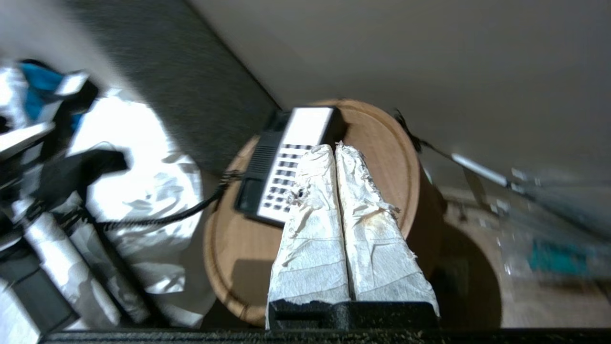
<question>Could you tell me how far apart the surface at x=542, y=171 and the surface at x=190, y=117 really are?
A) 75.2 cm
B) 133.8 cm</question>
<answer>A</answer>
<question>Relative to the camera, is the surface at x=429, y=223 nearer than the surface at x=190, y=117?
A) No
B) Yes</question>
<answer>B</answer>
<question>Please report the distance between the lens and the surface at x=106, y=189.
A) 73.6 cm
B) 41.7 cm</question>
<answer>A</answer>
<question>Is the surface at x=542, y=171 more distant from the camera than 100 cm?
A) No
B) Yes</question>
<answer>A</answer>
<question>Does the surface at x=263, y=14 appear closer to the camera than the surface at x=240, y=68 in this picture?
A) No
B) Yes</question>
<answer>B</answer>
